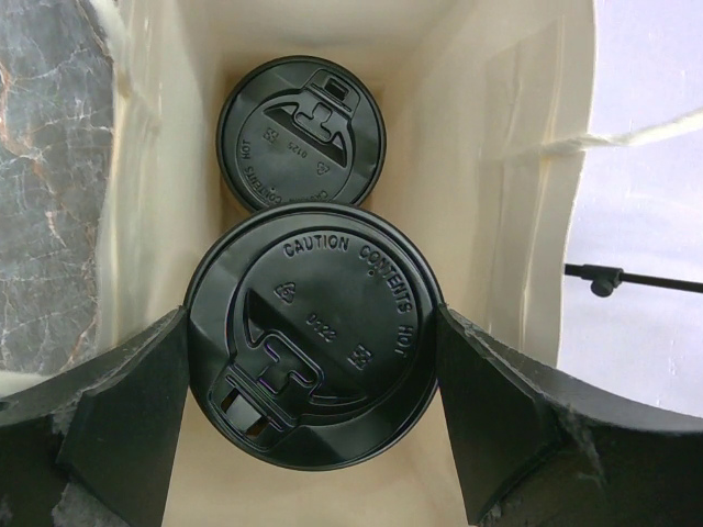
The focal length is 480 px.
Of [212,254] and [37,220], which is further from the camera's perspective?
[37,220]

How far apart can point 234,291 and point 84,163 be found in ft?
0.715

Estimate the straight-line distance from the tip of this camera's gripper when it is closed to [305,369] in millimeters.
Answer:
16

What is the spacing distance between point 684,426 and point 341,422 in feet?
0.313

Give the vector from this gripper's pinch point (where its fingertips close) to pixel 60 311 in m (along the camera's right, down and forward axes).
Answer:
(-0.178, 0.014, 0.148)

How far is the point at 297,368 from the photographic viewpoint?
14.4 centimetres

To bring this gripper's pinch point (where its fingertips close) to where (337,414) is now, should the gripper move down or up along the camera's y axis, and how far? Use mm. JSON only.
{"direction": "down", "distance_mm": 29}

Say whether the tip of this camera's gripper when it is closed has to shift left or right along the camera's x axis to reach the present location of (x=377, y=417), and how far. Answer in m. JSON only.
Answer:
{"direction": "right", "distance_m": 0.020}

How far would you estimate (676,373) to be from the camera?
63.3 cm

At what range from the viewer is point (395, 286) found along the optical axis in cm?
14.8

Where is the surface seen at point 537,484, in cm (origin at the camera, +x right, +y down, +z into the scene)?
(3.1, 3.7, 8.1)

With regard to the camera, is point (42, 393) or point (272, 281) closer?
point (42, 393)

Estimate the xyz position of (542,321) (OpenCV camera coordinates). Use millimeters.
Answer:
(64, 20, 165)

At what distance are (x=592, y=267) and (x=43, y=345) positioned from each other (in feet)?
1.767

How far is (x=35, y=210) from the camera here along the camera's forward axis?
28.0 cm

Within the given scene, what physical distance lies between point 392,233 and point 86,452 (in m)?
0.101

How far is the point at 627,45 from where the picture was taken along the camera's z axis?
25.47 inches

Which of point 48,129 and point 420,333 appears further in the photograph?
point 48,129

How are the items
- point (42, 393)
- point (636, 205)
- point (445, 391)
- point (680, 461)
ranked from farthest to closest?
point (636, 205), point (445, 391), point (42, 393), point (680, 461)

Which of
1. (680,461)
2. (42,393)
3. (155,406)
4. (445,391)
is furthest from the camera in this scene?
(445,391)

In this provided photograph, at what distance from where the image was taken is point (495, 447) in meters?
0.099

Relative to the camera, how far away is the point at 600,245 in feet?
2.251

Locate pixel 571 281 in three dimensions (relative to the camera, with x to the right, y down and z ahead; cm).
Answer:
(32.1, 2.7, 71.6)

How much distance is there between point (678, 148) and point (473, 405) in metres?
0.656

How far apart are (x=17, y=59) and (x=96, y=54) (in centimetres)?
4.6

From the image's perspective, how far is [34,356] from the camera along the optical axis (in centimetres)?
28.9

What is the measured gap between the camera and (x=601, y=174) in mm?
681
